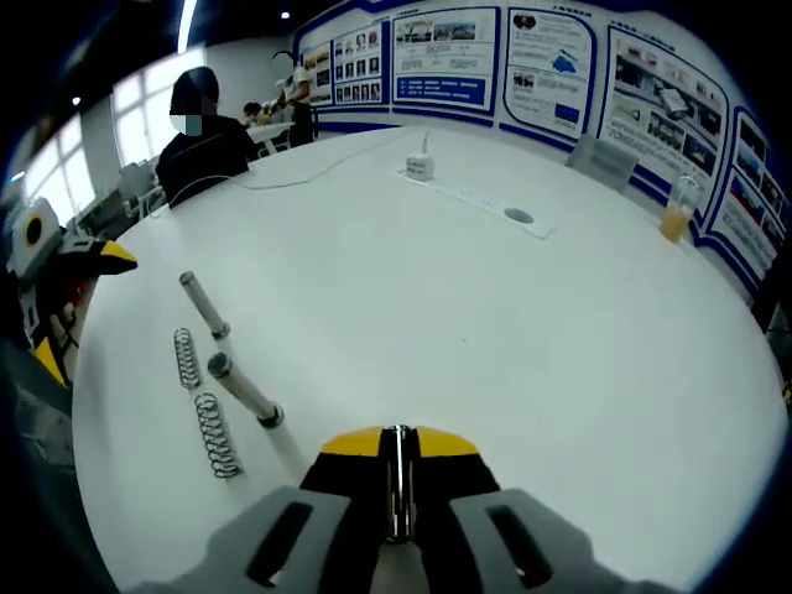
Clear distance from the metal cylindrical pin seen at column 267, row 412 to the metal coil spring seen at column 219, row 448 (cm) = 2.3
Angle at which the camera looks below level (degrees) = 44
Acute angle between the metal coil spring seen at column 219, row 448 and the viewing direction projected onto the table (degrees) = 37
